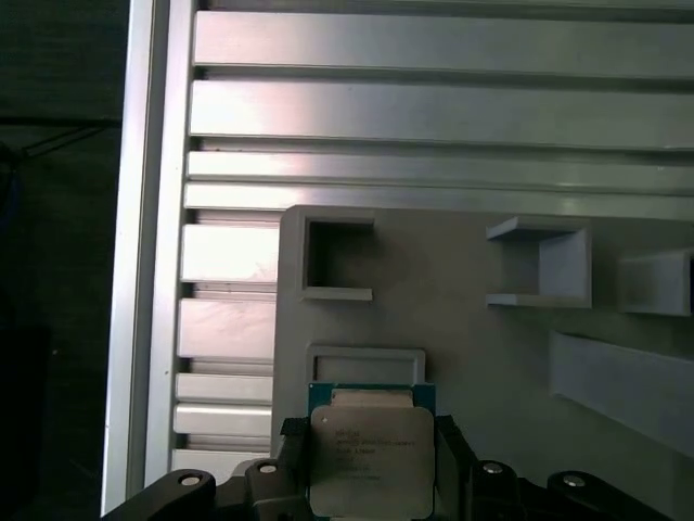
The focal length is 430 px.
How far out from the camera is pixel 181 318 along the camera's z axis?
0.230 meters

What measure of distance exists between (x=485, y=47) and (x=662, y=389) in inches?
7.42

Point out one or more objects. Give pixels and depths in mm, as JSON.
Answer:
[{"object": "cpu", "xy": [369, 461], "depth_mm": 145}]

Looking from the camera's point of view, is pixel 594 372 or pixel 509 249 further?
pixel 509 249

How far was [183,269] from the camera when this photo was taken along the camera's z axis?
0.231 m

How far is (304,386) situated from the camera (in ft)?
0.718

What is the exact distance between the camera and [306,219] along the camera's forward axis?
18.7 centimetres

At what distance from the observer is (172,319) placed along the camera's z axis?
230mm

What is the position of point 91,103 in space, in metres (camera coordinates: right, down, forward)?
(-0.670, -0.427, 1.127)

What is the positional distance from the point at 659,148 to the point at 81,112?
4.237 ft

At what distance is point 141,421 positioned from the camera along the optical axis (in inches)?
8.95

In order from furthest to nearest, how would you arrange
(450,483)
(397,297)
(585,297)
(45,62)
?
(45,62), (397,297), (585,297), (450,483)

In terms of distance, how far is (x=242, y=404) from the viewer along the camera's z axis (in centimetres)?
22.8

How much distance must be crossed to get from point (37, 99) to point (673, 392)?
1.441m

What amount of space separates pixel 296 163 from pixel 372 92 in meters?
0.057

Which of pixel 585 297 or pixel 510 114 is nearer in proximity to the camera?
pixel 585 297

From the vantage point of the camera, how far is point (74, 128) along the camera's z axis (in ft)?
3.328

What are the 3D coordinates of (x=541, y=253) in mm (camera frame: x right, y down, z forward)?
(101, -6, 219)
